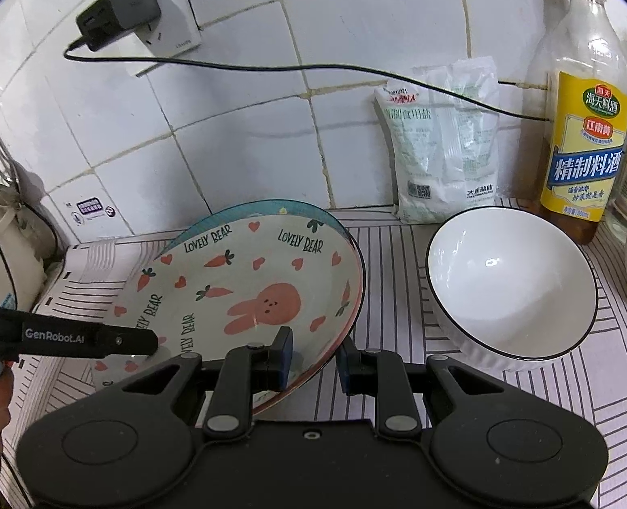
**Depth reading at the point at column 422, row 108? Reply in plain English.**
Roughly 0.209 meters from the viewpoint.

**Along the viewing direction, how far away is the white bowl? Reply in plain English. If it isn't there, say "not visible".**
0.192 meters.

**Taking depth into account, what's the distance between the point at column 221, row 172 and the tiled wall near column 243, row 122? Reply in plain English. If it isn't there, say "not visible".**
0.067 meters

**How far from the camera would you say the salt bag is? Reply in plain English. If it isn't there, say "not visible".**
Somewhere near 0.214 meters.

